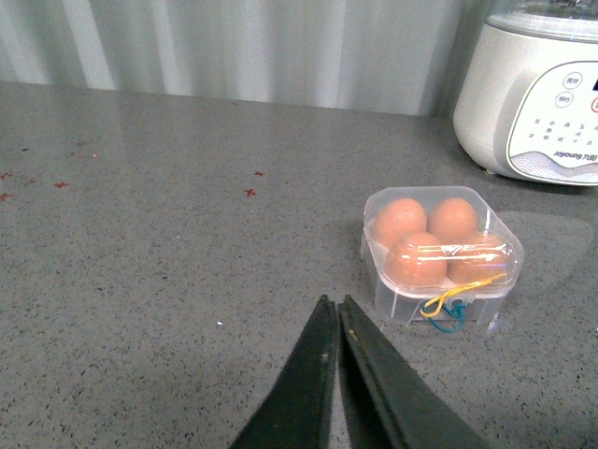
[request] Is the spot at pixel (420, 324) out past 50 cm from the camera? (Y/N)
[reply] N
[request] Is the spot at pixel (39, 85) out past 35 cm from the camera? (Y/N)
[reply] Y
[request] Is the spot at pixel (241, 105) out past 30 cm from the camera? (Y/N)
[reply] Y
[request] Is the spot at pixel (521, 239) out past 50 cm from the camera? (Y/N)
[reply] N
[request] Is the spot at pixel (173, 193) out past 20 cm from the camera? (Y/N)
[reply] Y
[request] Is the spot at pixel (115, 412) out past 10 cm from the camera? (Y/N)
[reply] Y
